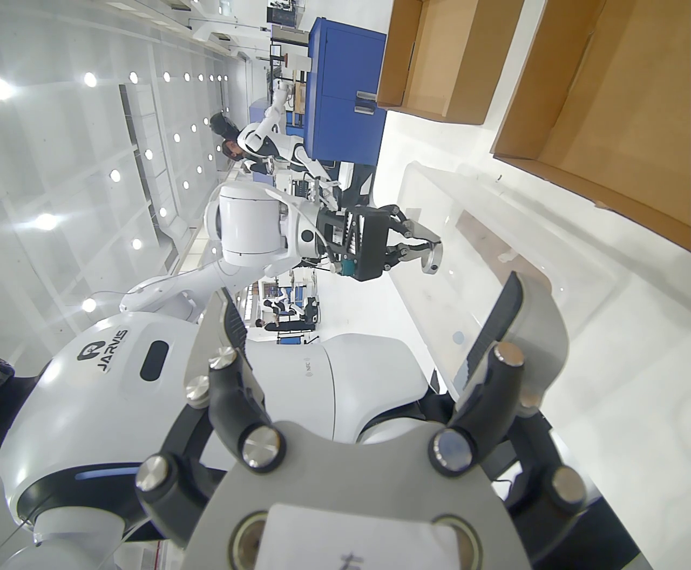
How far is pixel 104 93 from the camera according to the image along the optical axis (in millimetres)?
3199

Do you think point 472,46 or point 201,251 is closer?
point 472,46

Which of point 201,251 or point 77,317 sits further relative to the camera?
point 201,251

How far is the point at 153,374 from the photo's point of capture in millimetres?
332

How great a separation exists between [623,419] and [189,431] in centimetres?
34.4

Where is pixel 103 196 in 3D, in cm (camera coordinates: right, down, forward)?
(-354.5, -105.2, 338.6)

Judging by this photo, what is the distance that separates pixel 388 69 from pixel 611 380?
26.56 inches

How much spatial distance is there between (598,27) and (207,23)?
7.186 meters

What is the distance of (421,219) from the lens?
476 millimetres

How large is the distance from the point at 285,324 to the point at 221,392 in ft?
11.415

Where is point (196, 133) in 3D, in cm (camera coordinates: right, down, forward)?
(-357.0, -312.6, 565.0)

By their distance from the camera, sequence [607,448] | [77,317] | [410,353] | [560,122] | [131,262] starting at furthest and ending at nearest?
[131,262] > [77,317] > [410,353] > [560,122] > [607,448]

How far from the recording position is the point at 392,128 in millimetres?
652

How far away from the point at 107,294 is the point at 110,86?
2958mm

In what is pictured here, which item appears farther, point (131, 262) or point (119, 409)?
point (131, 262)

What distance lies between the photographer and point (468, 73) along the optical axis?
0.335 m

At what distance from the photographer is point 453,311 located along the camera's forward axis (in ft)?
1.405

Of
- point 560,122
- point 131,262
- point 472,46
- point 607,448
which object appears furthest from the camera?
point 131,262

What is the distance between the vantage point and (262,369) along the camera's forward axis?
436 millimetres

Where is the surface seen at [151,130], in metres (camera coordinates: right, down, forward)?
(-3.531, -2.443, 4.241)

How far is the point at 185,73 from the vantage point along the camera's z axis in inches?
197.16

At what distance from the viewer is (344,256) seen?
0.827ft

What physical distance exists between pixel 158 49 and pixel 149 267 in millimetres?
3874
